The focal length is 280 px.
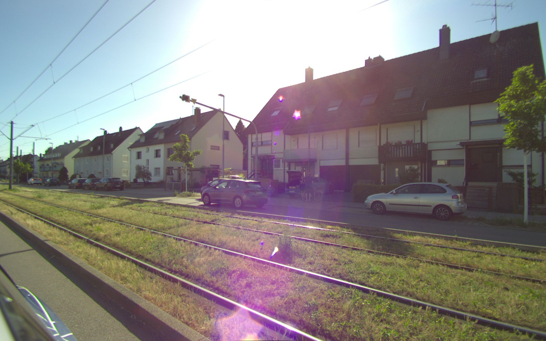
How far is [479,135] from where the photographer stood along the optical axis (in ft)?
59.0

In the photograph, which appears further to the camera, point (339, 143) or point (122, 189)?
point (122, 189)

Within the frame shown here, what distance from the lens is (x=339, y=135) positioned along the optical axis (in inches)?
957

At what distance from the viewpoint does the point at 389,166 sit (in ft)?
70.7

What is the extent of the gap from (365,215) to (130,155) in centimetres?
5631

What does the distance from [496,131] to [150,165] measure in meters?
43.8

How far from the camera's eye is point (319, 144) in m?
25.7

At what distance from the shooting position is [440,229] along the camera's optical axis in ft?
30.2

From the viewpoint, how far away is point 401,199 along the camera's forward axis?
11.9 meters

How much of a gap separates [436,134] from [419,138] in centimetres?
112

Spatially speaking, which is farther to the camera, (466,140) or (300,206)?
(466,140)

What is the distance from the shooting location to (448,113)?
1909cm

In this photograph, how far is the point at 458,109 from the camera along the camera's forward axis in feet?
61.4

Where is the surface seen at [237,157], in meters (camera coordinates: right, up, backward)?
(-5.02, 1.94, -45.04)

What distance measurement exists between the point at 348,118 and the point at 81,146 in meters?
81.6

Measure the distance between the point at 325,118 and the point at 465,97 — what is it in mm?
10164

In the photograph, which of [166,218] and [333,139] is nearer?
[166,218]

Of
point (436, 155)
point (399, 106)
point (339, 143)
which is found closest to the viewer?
point (436, 155)

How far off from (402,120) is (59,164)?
88140 millimetres

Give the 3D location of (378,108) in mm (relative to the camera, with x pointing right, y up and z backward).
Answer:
(8586, 4599, -22099)

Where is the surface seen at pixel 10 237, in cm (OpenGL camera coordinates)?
(-654, -167, -718)

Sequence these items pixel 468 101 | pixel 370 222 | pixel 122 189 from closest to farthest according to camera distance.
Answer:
pixel 370 222
pixel 468 101
pixel 122 189

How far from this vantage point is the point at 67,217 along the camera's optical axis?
10616 mm
